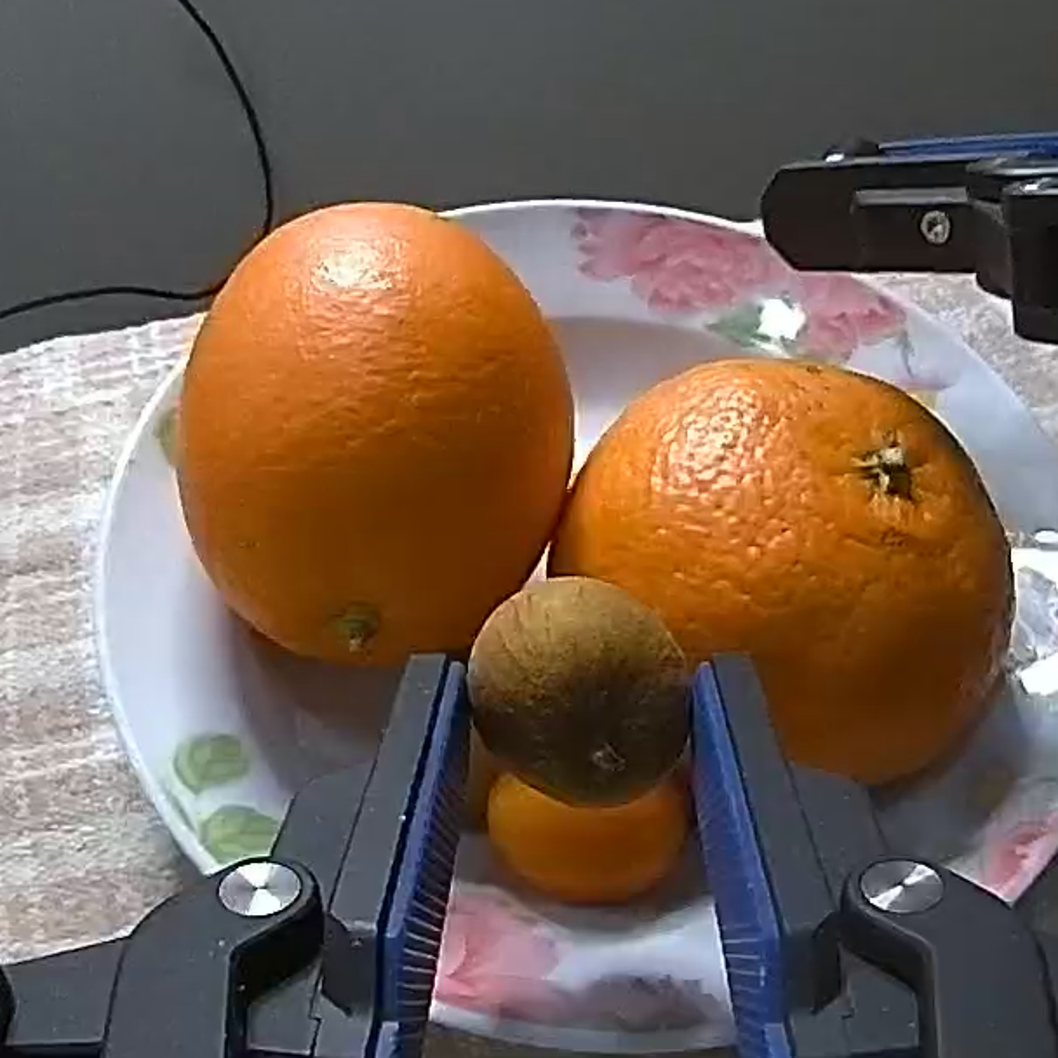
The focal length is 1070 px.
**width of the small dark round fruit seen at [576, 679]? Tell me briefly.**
About 24 millimeters.

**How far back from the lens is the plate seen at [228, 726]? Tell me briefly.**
It's about 154 millimeters away.

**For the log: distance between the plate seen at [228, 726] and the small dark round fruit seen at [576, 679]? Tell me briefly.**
Estimated: 70 millimeters.

